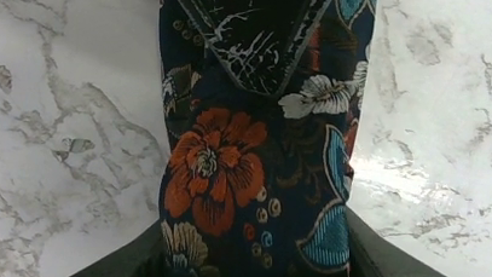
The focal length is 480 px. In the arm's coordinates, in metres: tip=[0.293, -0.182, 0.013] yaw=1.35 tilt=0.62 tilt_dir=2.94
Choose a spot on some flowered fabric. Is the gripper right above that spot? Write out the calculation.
Flowered fabric: at (255, 183)
Going straight down, the gripper lands at: (259, 211)
Offset right in the picture ≈ 0.000 m
Offset up in the picture ≈ 0.024 m
Picture right, in the arm's axes = (cos(yaw), sin(yaw)) = (cos(1.35), sin(1.35)) = (0.219, 0.976)
Picture up, in the arm's axes = (-sin(yaw), cos(yaw)) = (-0.976, 0.219)
Move = offset right × picture right + offset up × picture up = 0.000 × (0.219, 0.976) + 0.024 × (-0.976, 0.219) = (-0.023, 0.005) m
New position = tip + move = (0.293, -0.182) + (-0.023, 0.005) = (0.270, -0.177) m
Distance to move = √((-0.023)² + 0.005²) = 0.024 m
Lined up (within 0.02 m)? 0.024 ≥ 0.02, so no
